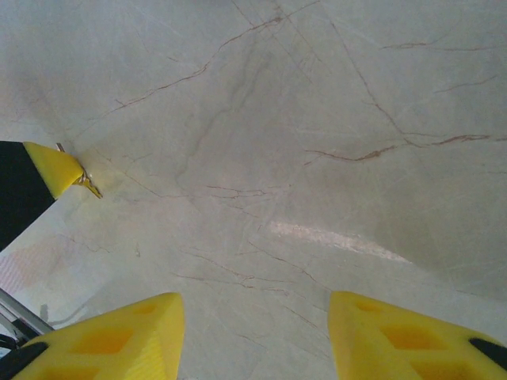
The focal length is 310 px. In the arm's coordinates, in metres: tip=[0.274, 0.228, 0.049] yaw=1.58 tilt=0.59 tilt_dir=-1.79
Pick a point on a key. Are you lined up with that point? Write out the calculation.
Key: pixel (89, 184)
Spot straight below the gripper: (308, 251)
Gap right in the image ~ -0.159 m
Gap up in the image ~ 0.002 m
Image right, in the arm's axes = (cos(yaw), sin(yaw)) = (cos(1.58), sin(1.58)) = (-0.009, 1.000)
Image up, in the arm's axes = (-sin(yaw), cos(yaw)) = (-1.000, -0.009)
Move = gap right * image right + gap up * image up = -0.159 * (-0.009, 1.000) + 0.002 * (-1.000, -0.009) = (-0.001, -0.159) m
New position = tip + move = (0.274, 0.228) + (-0.001, -0.159) = (0.273, 0.069) m
Distance to move = sqrt((-0.001)**2 + (-0.159)**2) = 0.159 m
Lined up (within 0.02 m)? 0.159 >= 0.02, so no
